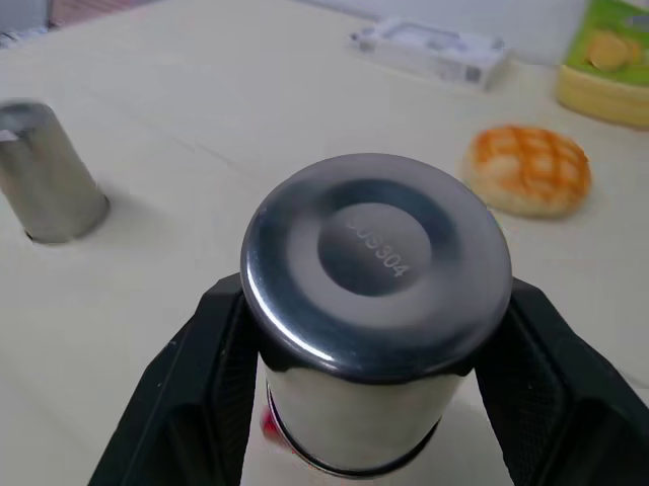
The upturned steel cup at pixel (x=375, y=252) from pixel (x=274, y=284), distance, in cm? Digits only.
1.9
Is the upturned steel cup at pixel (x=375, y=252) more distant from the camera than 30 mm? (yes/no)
yes
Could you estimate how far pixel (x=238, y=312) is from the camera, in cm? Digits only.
7.3
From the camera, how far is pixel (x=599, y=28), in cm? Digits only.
40.3
